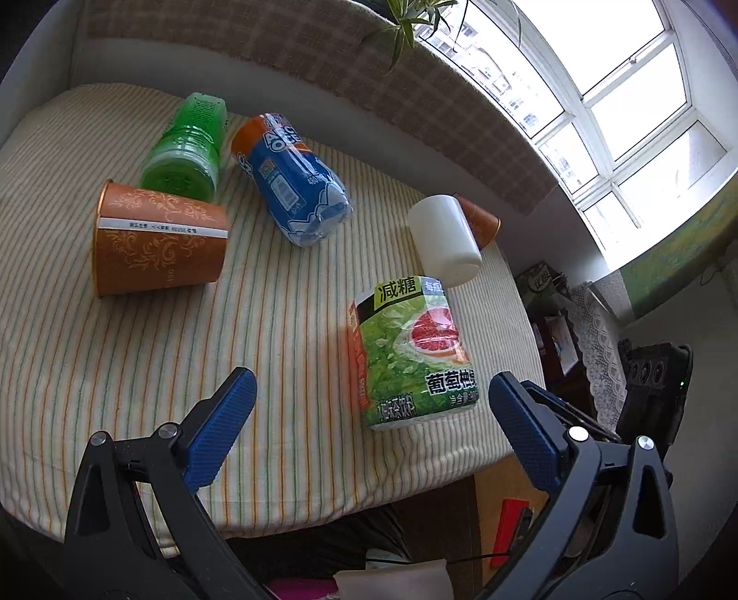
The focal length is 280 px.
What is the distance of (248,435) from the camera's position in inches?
6.02

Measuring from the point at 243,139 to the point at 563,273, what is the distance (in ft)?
3.51

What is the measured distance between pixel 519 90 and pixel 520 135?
994 millimetres

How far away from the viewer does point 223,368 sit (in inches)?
6.48

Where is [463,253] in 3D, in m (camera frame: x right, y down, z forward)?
(0.102, -0.042, 0.296)

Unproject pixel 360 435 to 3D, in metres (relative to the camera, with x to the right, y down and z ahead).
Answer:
(-0.007, 0.110, 0.199)

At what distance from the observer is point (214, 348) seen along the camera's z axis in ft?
0.55

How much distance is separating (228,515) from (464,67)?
143.1 centimetres

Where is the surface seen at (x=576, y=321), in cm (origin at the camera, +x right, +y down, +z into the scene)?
(87.0, 12.4, 96.4)

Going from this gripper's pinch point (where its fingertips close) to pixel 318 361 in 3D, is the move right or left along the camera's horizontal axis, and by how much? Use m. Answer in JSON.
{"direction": "left", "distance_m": 0.038}

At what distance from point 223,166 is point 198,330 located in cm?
16.9

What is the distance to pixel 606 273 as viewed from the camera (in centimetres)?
92.0

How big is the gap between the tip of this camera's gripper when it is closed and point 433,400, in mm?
54

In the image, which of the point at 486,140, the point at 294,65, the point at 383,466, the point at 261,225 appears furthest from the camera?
the point at 486,140

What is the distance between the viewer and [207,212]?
0.485ft

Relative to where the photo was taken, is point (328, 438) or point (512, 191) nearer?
point (328, 438)

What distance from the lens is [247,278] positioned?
20.5 cm

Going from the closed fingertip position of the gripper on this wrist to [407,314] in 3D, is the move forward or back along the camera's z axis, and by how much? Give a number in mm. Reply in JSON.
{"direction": "forward", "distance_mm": 57}

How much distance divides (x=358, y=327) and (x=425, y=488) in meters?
0.16

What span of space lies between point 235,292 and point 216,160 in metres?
0.10

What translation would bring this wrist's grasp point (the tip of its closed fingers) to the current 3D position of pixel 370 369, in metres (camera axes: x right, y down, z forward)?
(0.000, 0.016, 0.052)

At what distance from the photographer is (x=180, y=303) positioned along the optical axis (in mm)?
164

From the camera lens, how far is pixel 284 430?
169mm

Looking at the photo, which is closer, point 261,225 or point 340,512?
point 340,512

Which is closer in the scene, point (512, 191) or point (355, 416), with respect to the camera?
point (355, 416)

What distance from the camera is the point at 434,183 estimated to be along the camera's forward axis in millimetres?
491

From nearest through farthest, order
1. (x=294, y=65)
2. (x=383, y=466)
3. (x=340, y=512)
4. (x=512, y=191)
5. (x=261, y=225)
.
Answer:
1. (x=340, y=512)
2. (x=383, y=466)
3. (x=261, y=225)
4. (x=294, y=65)
5. (x=512, y=191)
